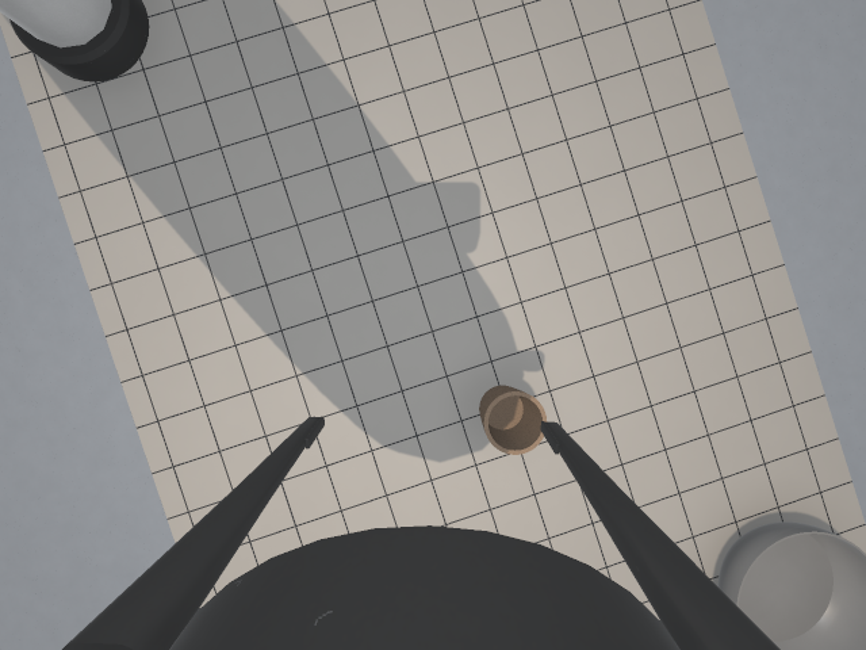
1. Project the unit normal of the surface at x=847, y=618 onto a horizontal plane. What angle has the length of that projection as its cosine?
26°.
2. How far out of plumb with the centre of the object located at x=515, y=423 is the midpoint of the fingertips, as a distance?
0.067 m.
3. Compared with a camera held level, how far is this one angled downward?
89°.
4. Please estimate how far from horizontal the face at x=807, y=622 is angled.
1°.
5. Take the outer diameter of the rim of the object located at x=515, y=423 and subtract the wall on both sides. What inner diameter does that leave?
0.039 m.
